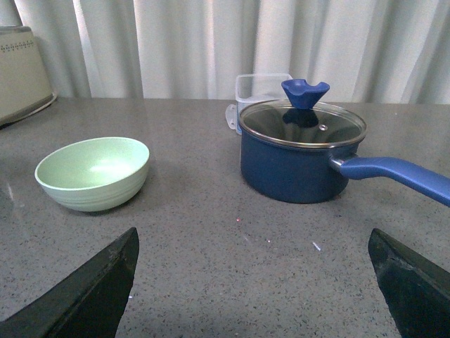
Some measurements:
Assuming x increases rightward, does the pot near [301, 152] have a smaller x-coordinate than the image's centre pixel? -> no
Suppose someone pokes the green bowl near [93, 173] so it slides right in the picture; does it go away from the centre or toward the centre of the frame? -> toward the centre
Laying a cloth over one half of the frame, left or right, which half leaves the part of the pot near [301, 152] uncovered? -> left
